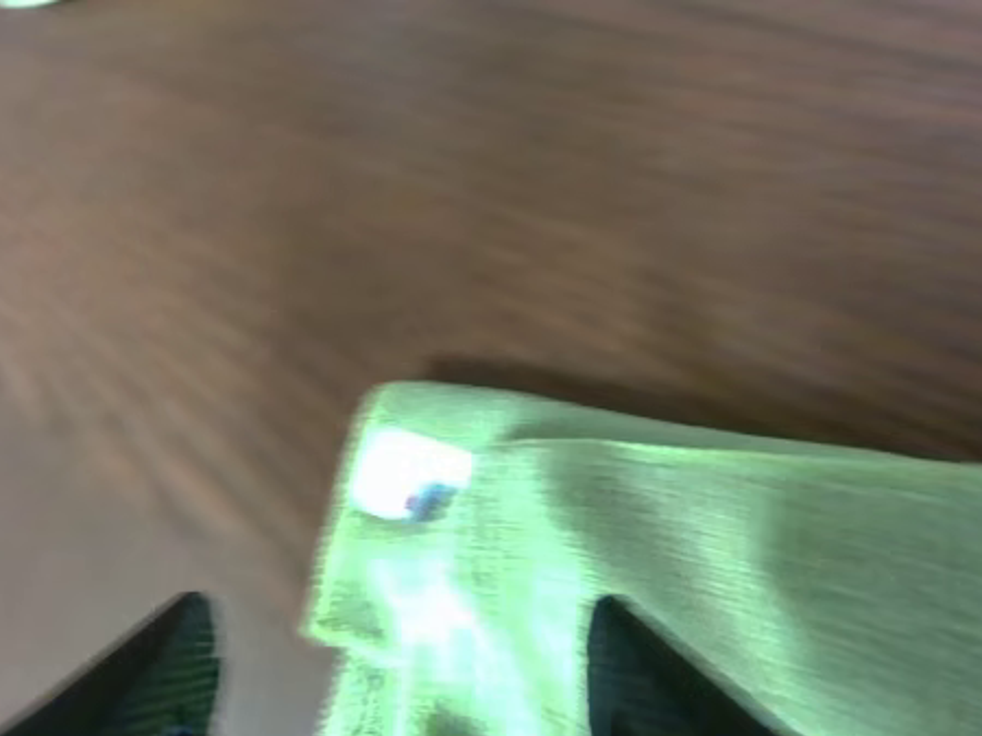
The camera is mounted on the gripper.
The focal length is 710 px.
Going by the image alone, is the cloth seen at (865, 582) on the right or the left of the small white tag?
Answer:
right
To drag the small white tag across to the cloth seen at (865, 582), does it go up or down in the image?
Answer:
down
